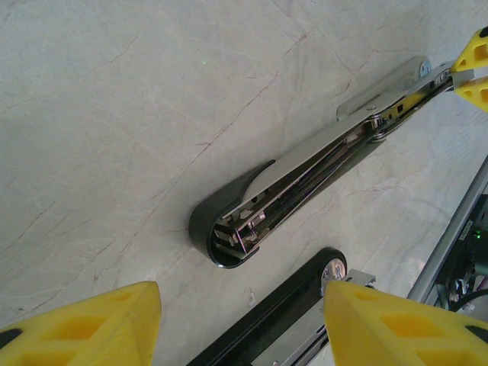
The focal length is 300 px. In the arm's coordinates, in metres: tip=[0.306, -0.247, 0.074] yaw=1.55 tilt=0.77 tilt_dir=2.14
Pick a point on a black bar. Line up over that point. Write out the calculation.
Black bar: at (289, 313)
Where the gripper would land: (163, 256)
Gap right in the picture ≈ 0.075 m
Gap up in the picture ≈ -0.047 m
Picture right, in the arm's axes = (cos(yaw), sin(yaw)) = (cos(1.55), sin(1.55)) = (0.021, 1.000)
Picture up, in the arm's axes = (-sin(yaw), cos(yaw)) = (-1.000, 0.021)
Move = gap right × picture right + gap up × picture up = 0.075 × (0.021, 1.000) + (-0.047) × (-1.000, 0.021) = (0.049, 0.074) m
Goal = tip + move = (0.306, -0.247) + (0.049, 0.074) = (0.355, -0.173) m
Length of the move = √(0.049² + 0.074²) = 0.089 m
Lined up to begin with (within 0.02 m)? 0.089 ≥ 0.02, so no
